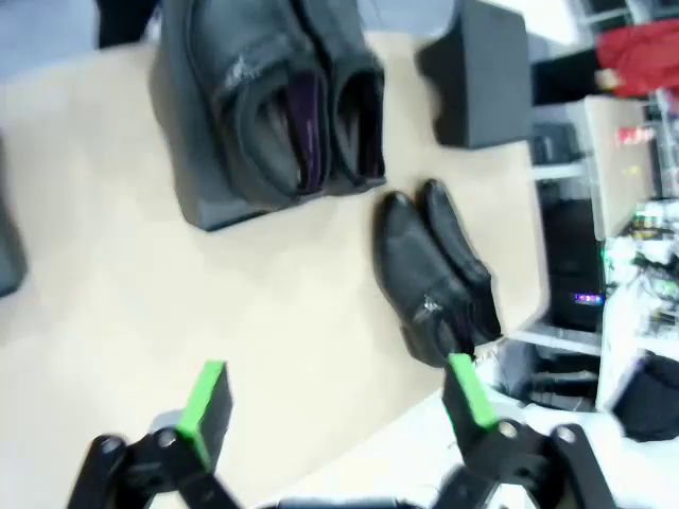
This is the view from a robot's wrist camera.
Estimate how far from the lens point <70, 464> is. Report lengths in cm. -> Approximately 31.6 centimetres
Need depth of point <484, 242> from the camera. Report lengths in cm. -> Approximately 67.7 centimetres
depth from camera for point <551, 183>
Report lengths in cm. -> Approximately 244.1 centimetres
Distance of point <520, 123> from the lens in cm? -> Approximately 62.2 centimetres
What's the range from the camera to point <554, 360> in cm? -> Approximately 266.9 centimetres
